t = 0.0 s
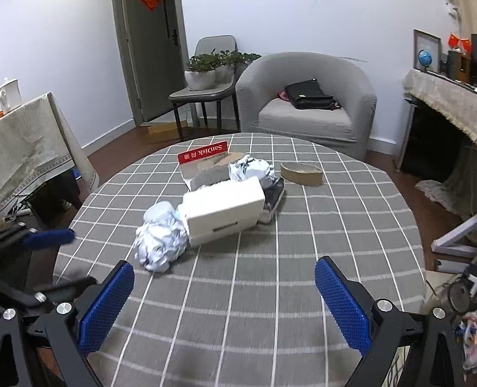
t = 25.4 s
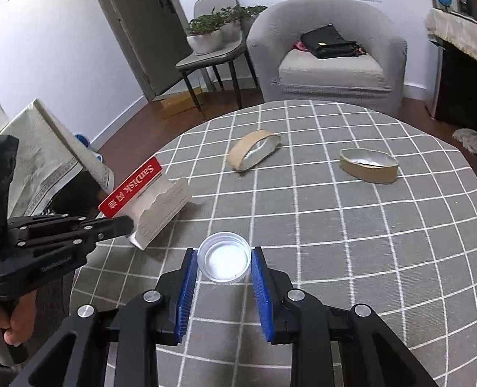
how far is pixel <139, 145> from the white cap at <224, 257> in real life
about 161.5 centimeters
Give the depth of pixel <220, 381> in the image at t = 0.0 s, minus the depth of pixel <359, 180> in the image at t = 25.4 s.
-8.1 centimeters
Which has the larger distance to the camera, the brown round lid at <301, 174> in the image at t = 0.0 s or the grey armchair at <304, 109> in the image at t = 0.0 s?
the grey armchair
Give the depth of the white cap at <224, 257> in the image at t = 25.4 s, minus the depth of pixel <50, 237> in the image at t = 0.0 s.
-4.3 centimeters
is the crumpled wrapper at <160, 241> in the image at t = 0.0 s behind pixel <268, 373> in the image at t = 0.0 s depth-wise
yes
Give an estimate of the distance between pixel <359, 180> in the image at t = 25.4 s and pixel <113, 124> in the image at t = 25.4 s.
about 225.0 centimeters
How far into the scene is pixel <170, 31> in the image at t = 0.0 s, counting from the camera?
about 223.4 centimeters
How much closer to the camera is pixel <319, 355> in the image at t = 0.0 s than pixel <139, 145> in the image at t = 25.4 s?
138.5 centimeters
